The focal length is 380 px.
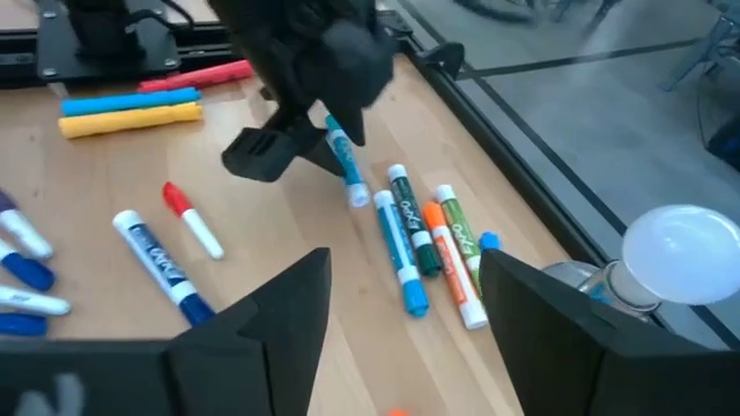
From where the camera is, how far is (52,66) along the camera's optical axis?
364mm

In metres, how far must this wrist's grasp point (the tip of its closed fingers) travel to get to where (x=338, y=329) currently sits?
0.195

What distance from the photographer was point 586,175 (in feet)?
5.995

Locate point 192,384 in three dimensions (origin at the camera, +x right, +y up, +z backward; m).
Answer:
(-0.019, -0.019, -0.040)

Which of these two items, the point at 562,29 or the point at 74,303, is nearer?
the point at 74,303

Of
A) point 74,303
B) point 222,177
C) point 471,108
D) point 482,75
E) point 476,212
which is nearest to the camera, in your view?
point 74,303

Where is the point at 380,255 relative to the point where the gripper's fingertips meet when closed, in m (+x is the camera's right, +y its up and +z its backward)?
(0.001, -0.024, -0.225)

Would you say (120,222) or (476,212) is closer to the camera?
(120,222)

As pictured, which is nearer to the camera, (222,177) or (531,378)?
(531,378)

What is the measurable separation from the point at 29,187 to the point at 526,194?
18.15 inches

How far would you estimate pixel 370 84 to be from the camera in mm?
259

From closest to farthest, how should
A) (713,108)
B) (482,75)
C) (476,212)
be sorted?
(476,212), (482,75), (713,108)

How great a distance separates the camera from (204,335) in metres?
0.060

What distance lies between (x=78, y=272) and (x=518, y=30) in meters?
3.025

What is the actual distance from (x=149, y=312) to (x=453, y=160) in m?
0.326

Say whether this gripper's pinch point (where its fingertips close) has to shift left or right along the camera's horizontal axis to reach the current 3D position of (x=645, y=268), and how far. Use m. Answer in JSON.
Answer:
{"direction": "right", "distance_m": 0.156}

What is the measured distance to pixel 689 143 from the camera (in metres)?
2.173

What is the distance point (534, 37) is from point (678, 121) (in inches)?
41.57

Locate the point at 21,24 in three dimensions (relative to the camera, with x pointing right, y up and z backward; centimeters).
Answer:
(-38.4, 20.2, -41.5)

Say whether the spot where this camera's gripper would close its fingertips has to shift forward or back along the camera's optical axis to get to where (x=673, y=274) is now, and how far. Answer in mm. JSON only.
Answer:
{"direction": "forward", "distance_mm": 101}

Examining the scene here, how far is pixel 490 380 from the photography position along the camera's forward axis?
0.286 meters

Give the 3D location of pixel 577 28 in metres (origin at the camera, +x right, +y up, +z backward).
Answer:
(1.622, 1.390, -2.893)

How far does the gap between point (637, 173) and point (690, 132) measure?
718 millimetres

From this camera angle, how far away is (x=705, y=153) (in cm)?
214.3

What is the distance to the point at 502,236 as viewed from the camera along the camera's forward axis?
1.229 ft

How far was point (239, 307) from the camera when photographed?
0.070 metres

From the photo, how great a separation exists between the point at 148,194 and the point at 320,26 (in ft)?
0.681
